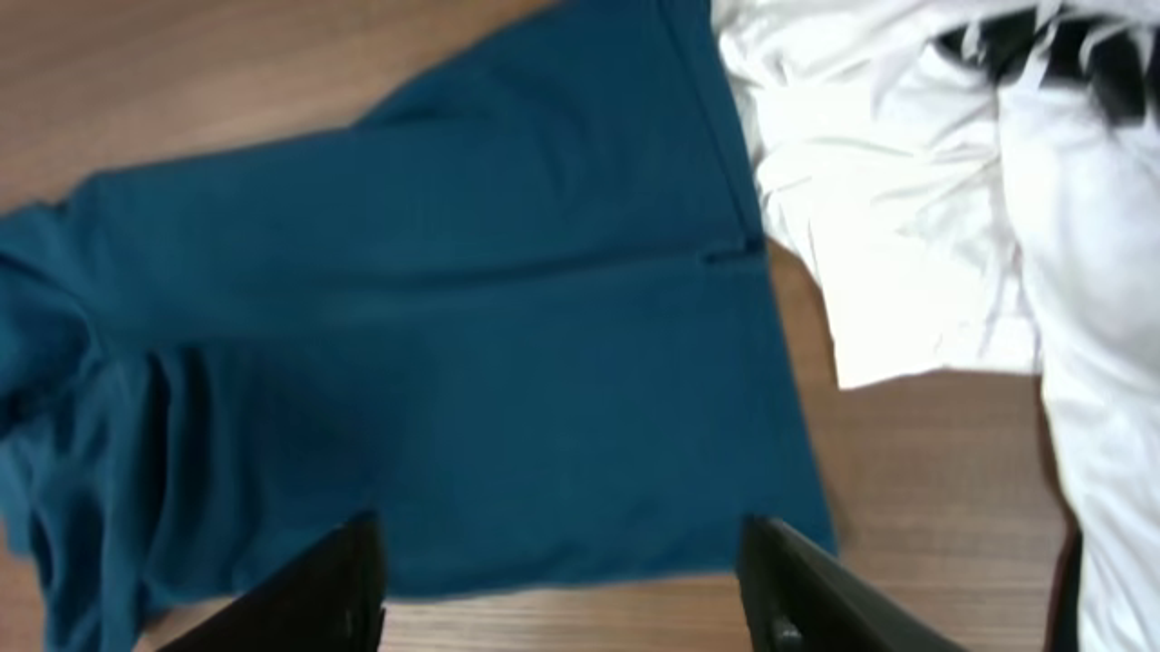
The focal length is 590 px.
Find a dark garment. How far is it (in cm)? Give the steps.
Position in the image: (412, 317)
Endpoints: (330, 132), (433, 597)
Size in the image = sqrt((433 - 330)^2 + (597 - 132)^2) = 476 px
True size: about 32.1 cm
Distance from the camera = focal length * true size / size in the image = 590 * 32.1 / 476 = 39.8 cm
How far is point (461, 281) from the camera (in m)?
0.37
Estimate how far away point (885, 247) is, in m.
0.30
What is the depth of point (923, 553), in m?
0.33
